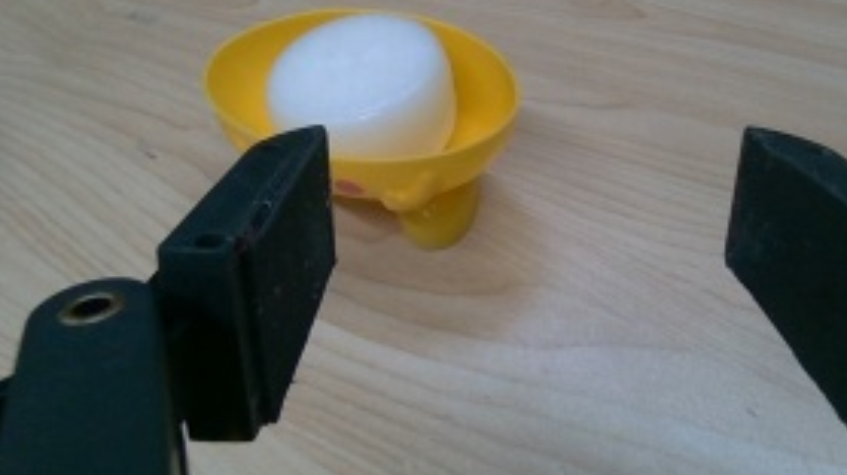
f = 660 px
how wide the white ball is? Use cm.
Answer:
6.4 cm
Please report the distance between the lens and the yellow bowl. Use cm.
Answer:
21.3 cm
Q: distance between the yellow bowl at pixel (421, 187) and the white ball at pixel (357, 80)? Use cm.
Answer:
4.2 cm
